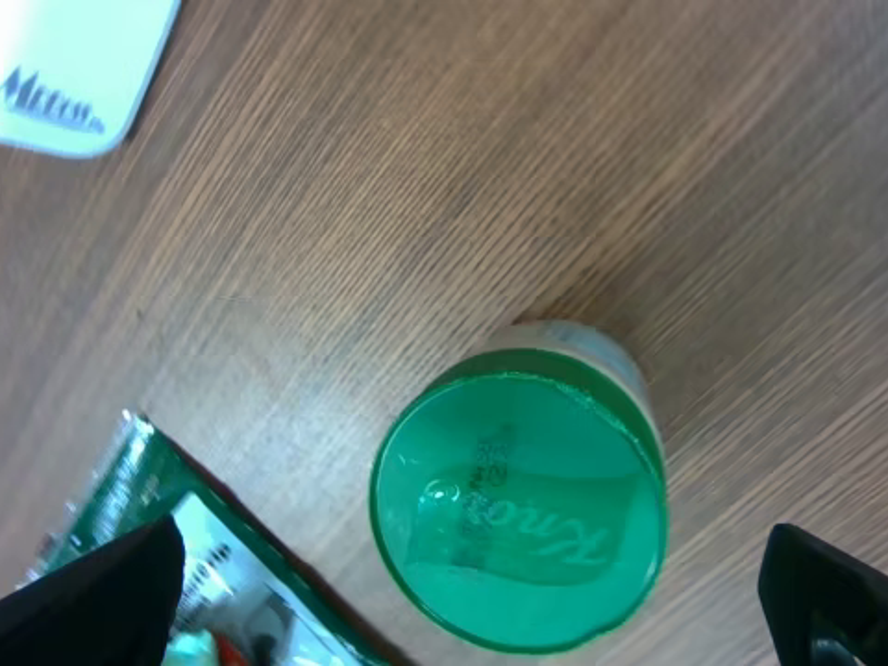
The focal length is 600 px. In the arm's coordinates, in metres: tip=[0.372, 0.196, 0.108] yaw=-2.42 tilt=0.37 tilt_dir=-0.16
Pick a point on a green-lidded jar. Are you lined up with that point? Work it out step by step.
Green-lidded jar: at (520, 487)
Spot straight below the gripper: (506, 479)
Offset right in the image ≈ 0.003 m
Offset up in the image ≈ -0.001 m
Image right, in the arm's axes = (cos(yaw), sin(yaw)) = (cos(-2.42), sin(-2.42)) = (-0.751, -0.661)
Image up, in the arm's axes = (-sin(yaw), cos(yaw)) = (0.661, -0.751)
Move = offset right * image right + offset up * image up = 0.003 * (-0.751, -0.661) + (-0.001) * (0.661, -0.751) = (-0.003, -0.001) m
Target = tip + move = (0.372, 0.196) + (-0.003, -0.001) = (0.369, 0.195) m
Length of the move = sqrt((-0.003)^2 + (-0.001)^2) = 0.003 m
Lined up (within 0.02 m)? 0.003 < 0.02, so yes
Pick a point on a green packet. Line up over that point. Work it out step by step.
Green packet: at (258, 598)
Spot straight below the gripper: (506, 479)
Offset right in the image ≈ -0.114 m
Offset up in the image ≈ -0.092 m
Image right, in the arm's axes = (cos(yaw), sin(yaw)) = (cos(-2.42), sin(-2.42)) = (-0.751, -0.661)
Image up, in the arm's axes = (-sin(yaw), cos(yaw)) = (0.661, -0.751)
Move = offset right * image right + offset up * image up = -0.114 * (-0.751, -0.661) + (-0.092) * (0.661, -0.751) = (0.025, 0.144) m
Target = tip + move = (0.372, 0.196) + (0.025, 0.144) = (0.397, 0.340) m
Length of the move = sqrt(0.025^2 + 0.144^2) = 0.146 m
Already lined up (within 0.02 m)? 0.146 >= 0.02, so no
